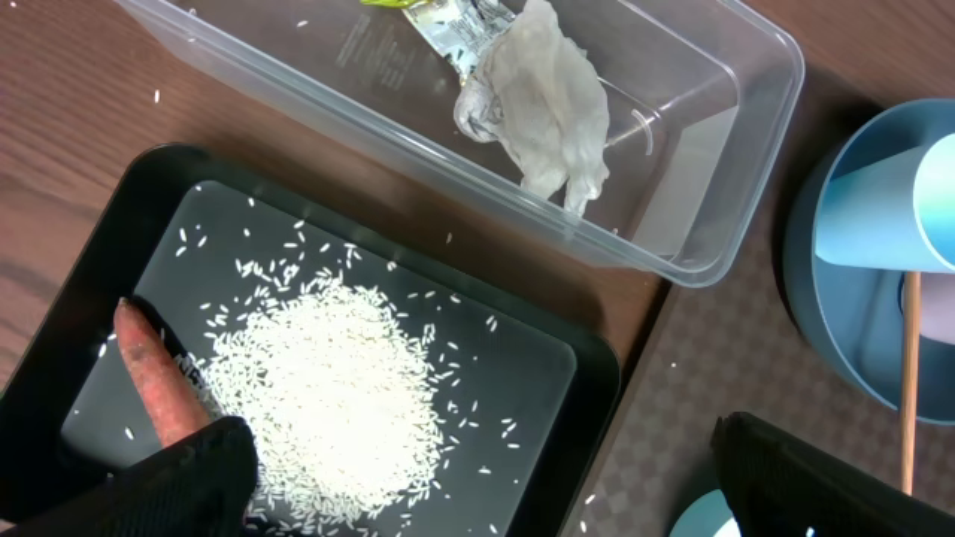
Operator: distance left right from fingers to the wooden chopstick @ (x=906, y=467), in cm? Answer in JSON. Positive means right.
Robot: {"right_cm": 25.8}
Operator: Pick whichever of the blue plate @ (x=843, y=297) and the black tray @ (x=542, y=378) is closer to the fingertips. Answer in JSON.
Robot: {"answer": "black tray"}
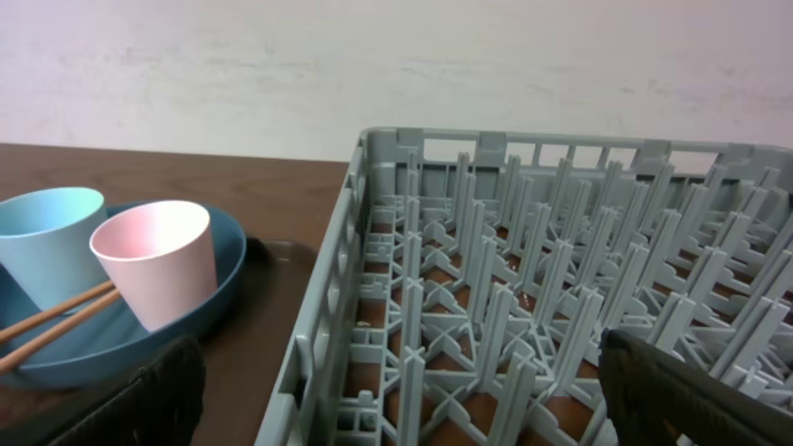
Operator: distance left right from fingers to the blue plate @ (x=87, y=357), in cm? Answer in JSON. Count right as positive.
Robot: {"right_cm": -18.0}
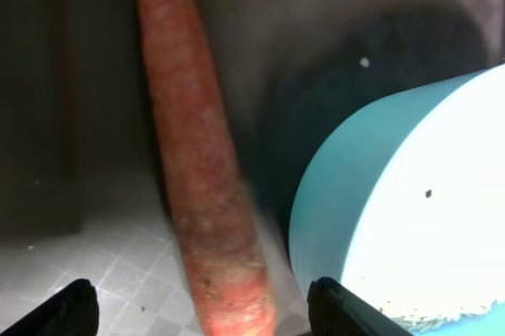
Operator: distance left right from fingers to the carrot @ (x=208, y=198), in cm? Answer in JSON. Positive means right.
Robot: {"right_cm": 0.3}
